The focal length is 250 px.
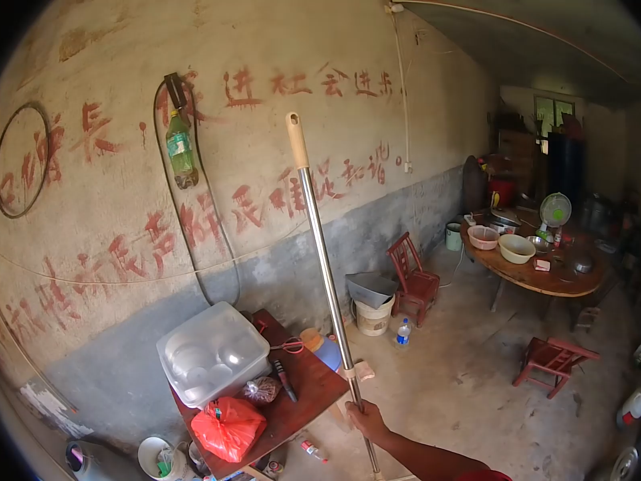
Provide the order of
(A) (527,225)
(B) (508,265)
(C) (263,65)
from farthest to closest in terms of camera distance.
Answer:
(A) (527,225) → (B) (508,265) → (C) (263,65)

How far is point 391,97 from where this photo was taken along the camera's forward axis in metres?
1.580

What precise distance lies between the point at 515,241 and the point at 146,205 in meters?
2.287

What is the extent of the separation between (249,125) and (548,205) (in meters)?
2.246

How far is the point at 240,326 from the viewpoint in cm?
92.9

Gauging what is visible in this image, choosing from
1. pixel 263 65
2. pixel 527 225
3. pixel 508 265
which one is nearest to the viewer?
pixel 263 65

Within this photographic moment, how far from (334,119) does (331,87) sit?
207 millimetres

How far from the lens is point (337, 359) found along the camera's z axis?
129.1 cm

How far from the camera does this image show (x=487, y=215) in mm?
1708

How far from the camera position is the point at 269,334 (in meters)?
1.169

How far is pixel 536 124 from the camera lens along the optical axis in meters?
3.210

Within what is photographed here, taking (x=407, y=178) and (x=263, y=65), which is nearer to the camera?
(x=263, y=65)

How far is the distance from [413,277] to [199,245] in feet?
5.348

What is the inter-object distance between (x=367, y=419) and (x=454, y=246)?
2816mm

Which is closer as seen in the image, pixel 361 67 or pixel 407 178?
pixel 361 67

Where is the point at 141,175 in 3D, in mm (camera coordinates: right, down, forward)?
(-742, -270, 789)

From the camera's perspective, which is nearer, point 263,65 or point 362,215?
point 263,65

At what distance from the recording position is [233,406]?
696 mm

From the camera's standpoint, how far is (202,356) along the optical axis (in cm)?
83.4

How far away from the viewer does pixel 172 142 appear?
0.843 meters

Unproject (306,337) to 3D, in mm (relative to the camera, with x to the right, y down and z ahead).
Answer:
(-81, 521, 1254)

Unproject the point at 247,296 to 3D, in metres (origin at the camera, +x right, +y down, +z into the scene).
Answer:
(-0.396, 0.297, 1.267)

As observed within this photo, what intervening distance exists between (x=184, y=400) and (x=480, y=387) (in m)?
1.736
